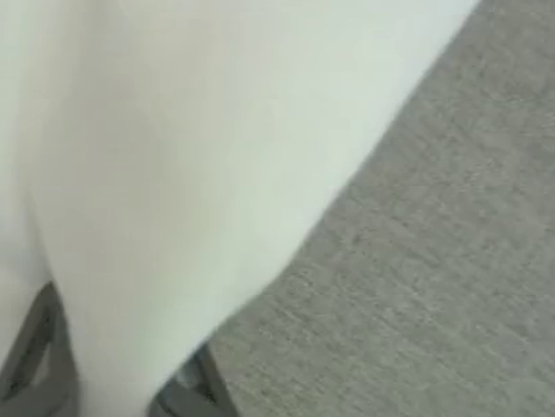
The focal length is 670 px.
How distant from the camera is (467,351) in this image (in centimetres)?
13.4

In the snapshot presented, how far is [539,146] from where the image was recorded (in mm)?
140

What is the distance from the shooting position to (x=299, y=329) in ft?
0.407

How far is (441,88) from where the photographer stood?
13.5 centimetres

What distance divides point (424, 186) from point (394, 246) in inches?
0.48

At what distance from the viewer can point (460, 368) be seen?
5.24 inches

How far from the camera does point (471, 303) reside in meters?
0.135

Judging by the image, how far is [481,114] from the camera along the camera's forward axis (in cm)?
13.6

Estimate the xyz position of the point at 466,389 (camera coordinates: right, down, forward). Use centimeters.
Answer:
(3.3, 3.3, 13.3)

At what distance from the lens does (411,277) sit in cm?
13.1

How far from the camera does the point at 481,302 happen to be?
0.135 meters

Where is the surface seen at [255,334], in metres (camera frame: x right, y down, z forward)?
(-0.004, 0.023, 0.121)

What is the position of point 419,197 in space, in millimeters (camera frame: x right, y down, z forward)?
(25, -2, 132)
